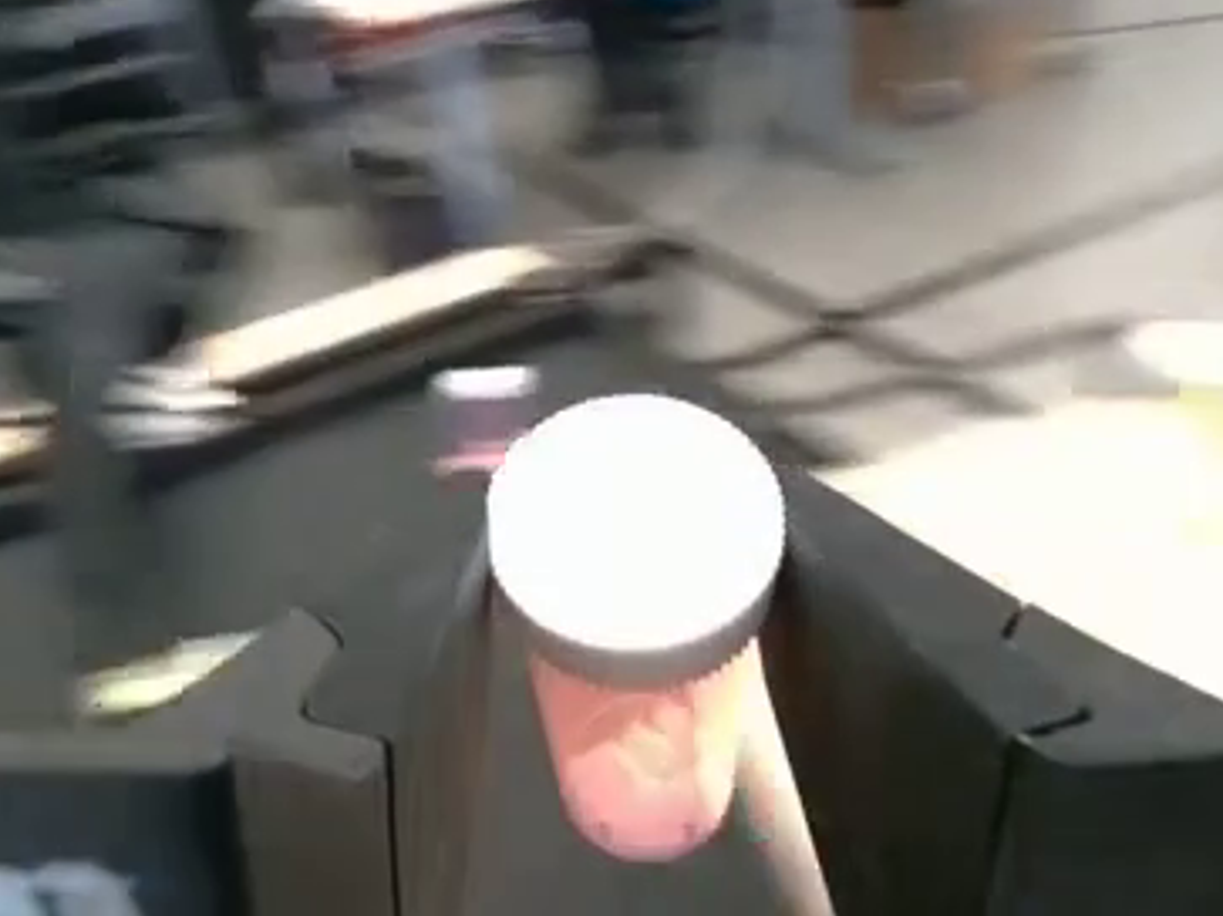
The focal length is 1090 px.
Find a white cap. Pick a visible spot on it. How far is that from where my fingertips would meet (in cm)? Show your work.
Where the fingertips would meet: at (616, 509), depth ≈ 10.9 cm
White cap: at (635, 489), depth ≈ 9.7 cm
Ahead = object depth - fingertip depth = 9.7 - 10.9 = -1.2 cm
Right of the fingertips ≈ 0.1 cm
Down from the fingertips ≈ -0.4 cm
Distance = sqrt(ahead^2 + right^2 + down^2) = sqrt((-1.2)^2 + 0.1^2 + (-0.4)^2) = 1.3 cm
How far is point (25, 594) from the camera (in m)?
0.634
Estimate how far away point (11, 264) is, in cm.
24.1
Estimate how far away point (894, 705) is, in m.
0.072
